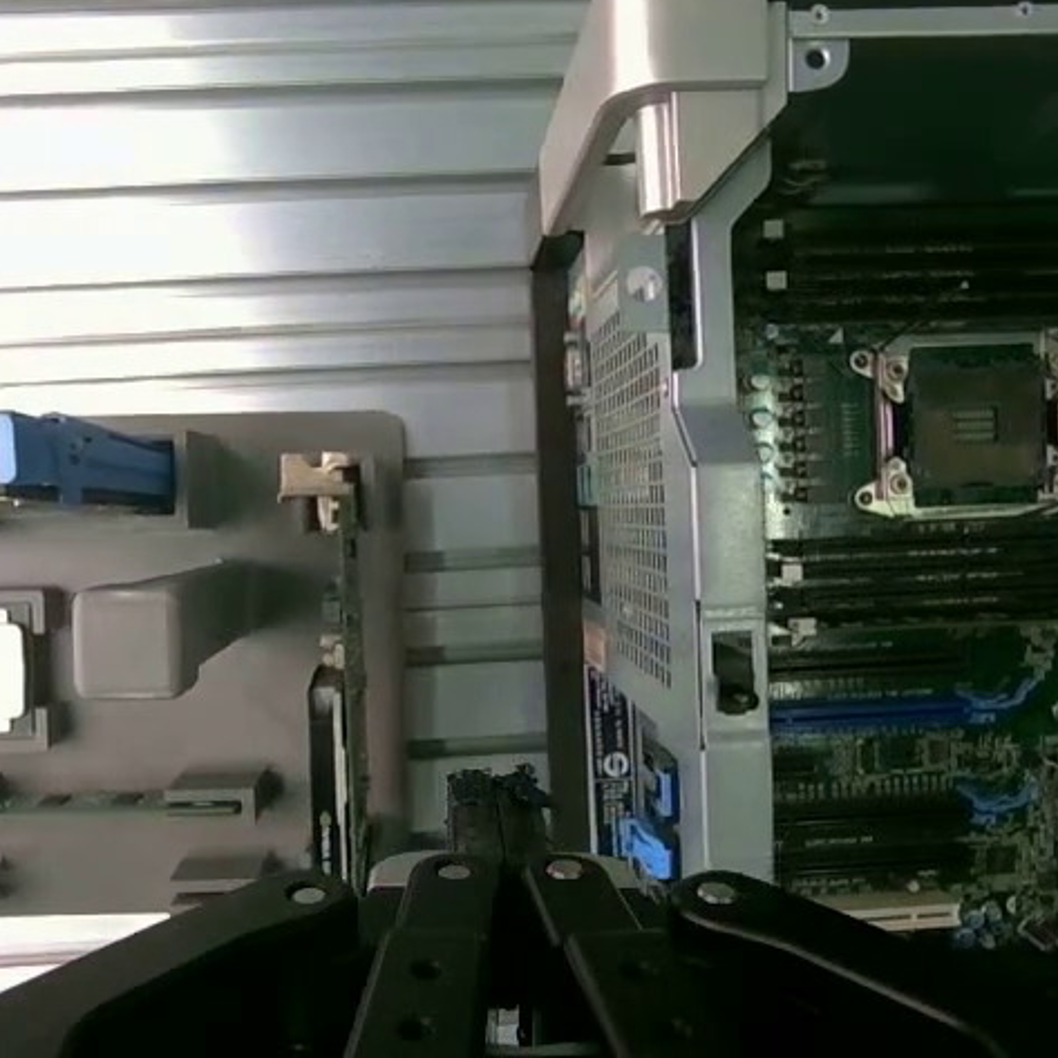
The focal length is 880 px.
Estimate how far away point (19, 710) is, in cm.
34.9
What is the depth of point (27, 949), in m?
0.372
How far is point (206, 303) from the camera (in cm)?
37.1
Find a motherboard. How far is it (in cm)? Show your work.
Pixel: (956, 370)
Endpoints: (952, 206), (952, 942)
Span in the image = 942 - 206 = 736 px
Real span ≈ 30.2 cm
Distance from the camera = focal length * real span / span in the image = 880 * 30.2 / 736 = 36.1 cm
